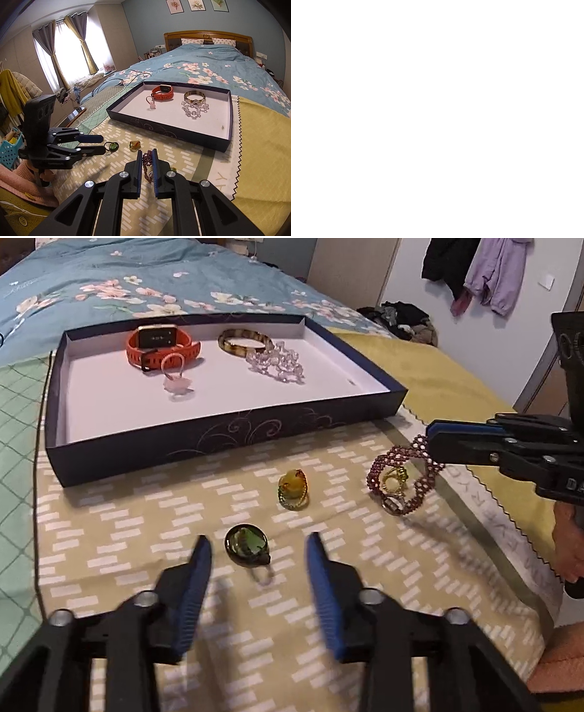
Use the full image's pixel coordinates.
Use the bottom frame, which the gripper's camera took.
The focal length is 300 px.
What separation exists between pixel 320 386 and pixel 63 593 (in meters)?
0.272

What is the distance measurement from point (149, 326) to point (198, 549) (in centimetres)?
25.1

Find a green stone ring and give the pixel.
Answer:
(246, 543)

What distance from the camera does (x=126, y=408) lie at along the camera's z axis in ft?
0.643

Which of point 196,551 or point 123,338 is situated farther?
point 123,338

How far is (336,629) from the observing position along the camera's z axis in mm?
74

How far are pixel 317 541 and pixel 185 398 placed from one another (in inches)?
6.52

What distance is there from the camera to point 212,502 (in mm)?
164

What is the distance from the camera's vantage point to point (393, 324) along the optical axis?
1510mm

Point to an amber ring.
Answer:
(295, 487)

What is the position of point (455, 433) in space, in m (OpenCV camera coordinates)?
(0.092, -0.022, 0.147)

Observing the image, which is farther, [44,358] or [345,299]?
[345,299]

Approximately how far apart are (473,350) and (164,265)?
1.655m

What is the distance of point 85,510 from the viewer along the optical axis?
134 millimetres

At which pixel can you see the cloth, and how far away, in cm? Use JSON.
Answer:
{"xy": [140, 521], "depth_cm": 14.2}

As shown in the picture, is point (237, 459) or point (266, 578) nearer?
point (266, 578)

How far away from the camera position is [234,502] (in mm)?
168

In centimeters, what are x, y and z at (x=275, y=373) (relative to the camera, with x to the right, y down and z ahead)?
(-1.5, -10.1, 28.4)

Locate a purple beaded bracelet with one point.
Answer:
[400, 468]

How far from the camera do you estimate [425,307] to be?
1.532m

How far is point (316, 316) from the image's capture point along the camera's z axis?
30.26 inches
